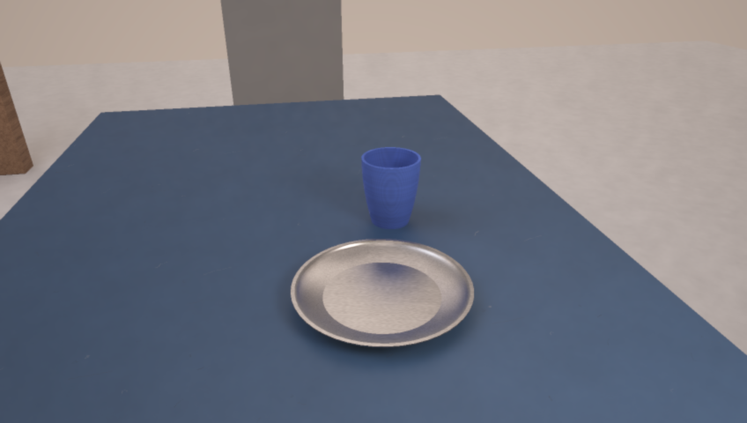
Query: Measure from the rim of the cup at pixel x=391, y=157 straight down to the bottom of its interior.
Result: 3 inches
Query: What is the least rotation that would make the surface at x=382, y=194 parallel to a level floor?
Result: 83°
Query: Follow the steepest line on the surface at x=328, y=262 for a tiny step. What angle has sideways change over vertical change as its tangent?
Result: 67°
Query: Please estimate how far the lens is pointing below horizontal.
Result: 27°
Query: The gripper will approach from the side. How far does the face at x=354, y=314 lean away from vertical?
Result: 90°
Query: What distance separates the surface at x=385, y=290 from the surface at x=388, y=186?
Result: 5 inches
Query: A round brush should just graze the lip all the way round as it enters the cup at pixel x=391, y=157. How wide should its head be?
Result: 3 inches
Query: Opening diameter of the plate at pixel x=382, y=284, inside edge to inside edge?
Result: 7 inches
